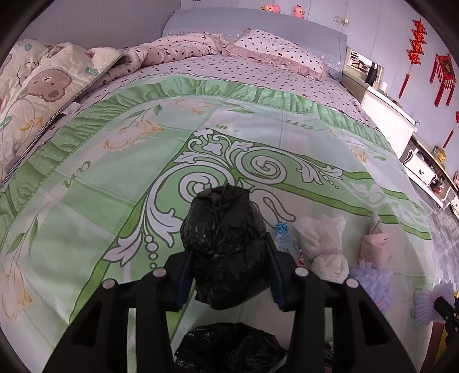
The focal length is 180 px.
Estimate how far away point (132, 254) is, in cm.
14.7
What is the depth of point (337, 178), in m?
0.25
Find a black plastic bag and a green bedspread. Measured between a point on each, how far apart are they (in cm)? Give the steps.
Black plastic bag: at (223, 229), depth ≈ 9.3 cm
Green bedspread: at (97, 206), depth ≈ 17.3 cm
Gap across the image ≈ 15.9 cm
Depth gap = 17.3 - 9.3 = 8.0 cm
Distance = √(gap across the image² + depth gap²) = √(15.9² + 8.0²) = 17.8 cm
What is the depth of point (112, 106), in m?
0.35
